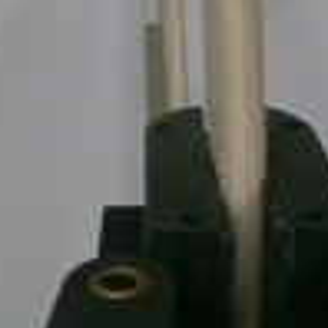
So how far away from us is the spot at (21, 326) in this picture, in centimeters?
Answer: 19.7 cm.
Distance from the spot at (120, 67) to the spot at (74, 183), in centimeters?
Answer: 4.1 cm.
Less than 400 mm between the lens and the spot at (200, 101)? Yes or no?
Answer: Yes.
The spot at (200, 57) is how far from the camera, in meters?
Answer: 0.226 m.
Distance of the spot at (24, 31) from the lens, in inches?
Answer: 9.4 in.
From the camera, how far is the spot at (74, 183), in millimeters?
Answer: 213 mm.
